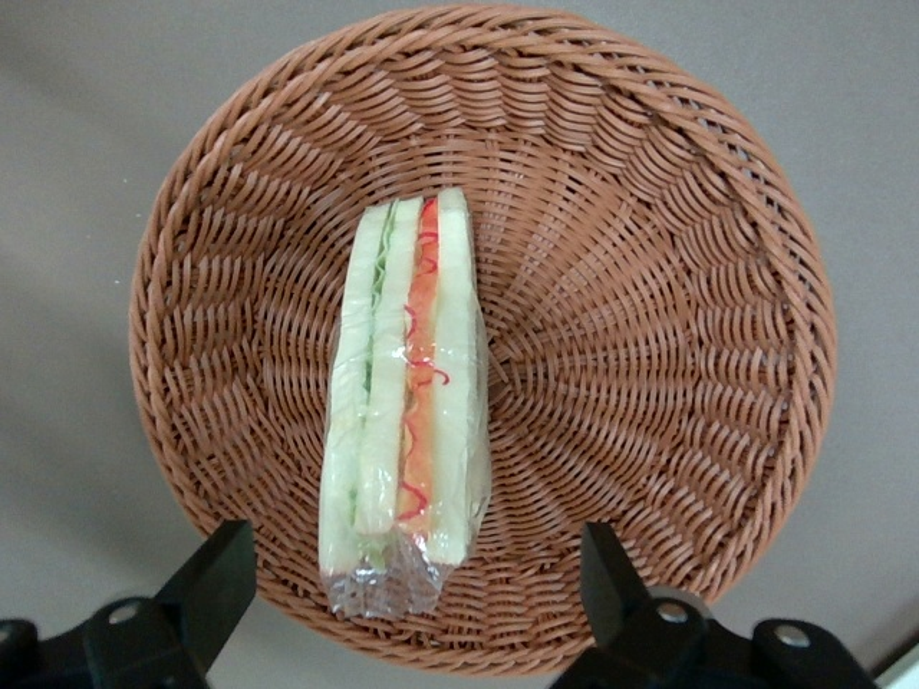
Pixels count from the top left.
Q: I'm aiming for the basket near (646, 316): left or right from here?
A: The basket near (646, 316)? right.
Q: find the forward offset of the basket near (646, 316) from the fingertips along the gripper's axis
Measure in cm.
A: Still 10.3 centimetres.
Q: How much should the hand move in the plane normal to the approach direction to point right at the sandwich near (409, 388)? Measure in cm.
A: Shift 0.6 centimetres to the left and 3.5 centimetres up.
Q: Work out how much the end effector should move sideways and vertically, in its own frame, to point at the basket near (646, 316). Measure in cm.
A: To line the gripper up with the basket near (646, 316) in its own frame, it should move 9.8 centimetres to the right and 5.2 centimetres up.
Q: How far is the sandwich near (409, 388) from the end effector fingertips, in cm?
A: The sandwich near (409, 388) is 4.9 centimetres away.
